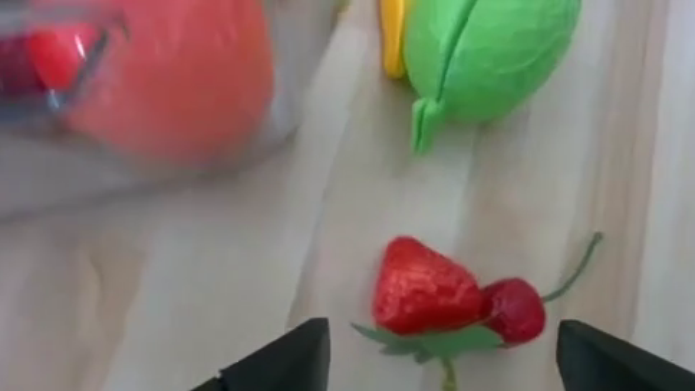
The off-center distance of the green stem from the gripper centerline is five centimetres to the right.
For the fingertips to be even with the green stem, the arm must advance six centimetres.
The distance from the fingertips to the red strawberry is three centimetres.
